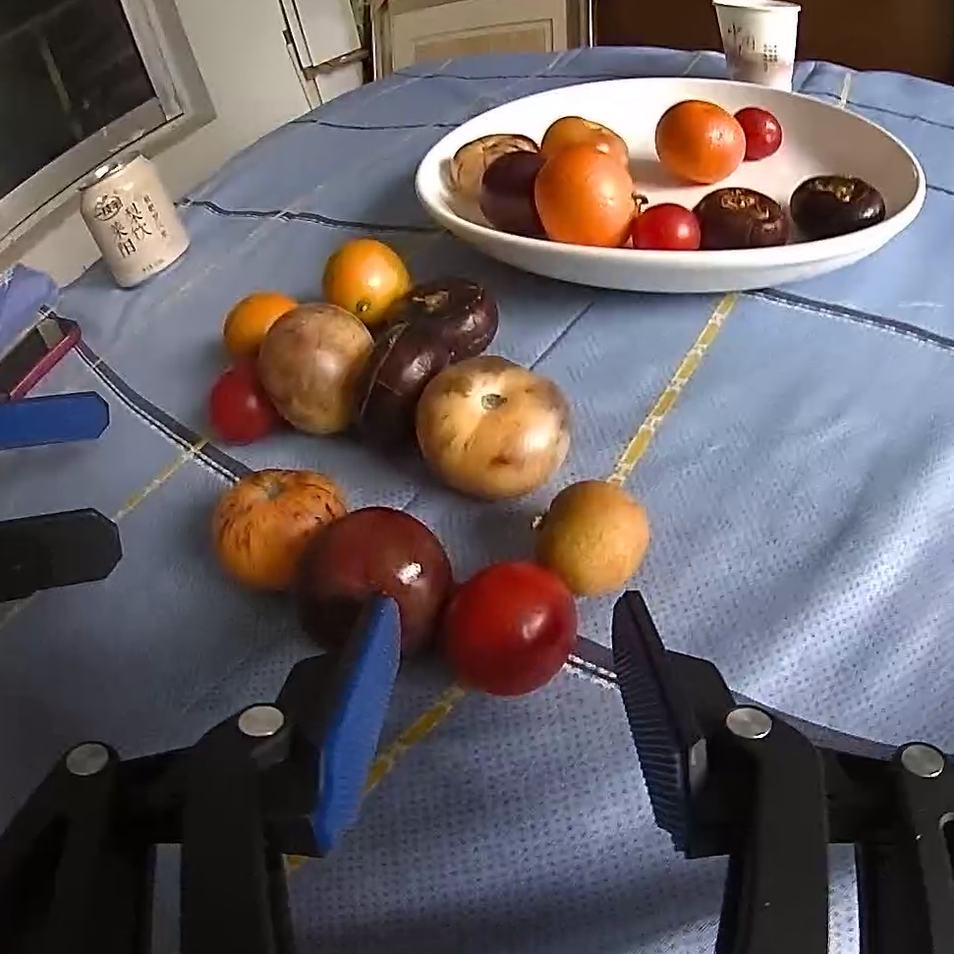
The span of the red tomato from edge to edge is 30 millimeters.
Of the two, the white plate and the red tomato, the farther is the white plate.
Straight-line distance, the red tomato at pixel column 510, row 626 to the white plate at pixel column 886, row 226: 192 millimeters.
